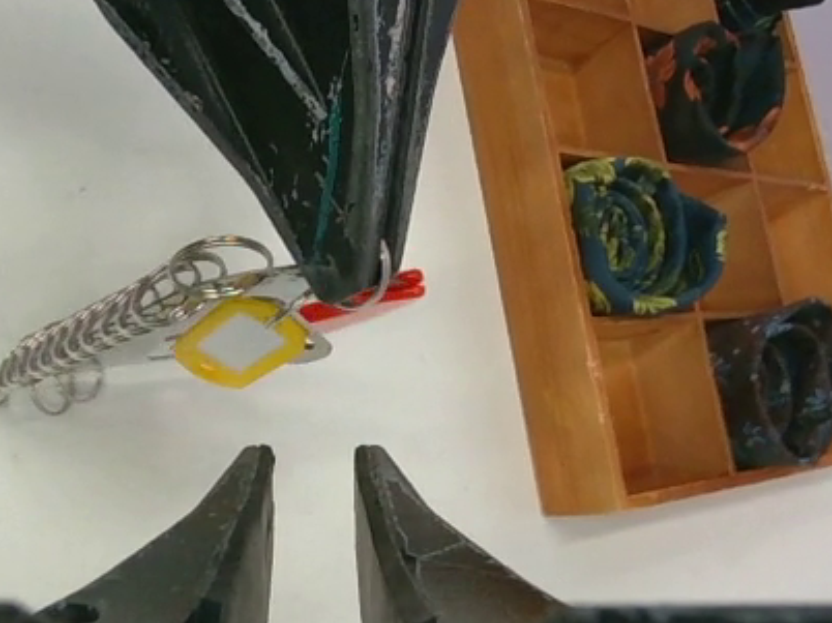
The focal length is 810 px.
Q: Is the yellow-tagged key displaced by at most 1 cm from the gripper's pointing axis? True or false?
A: false
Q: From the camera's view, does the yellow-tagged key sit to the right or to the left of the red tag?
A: left
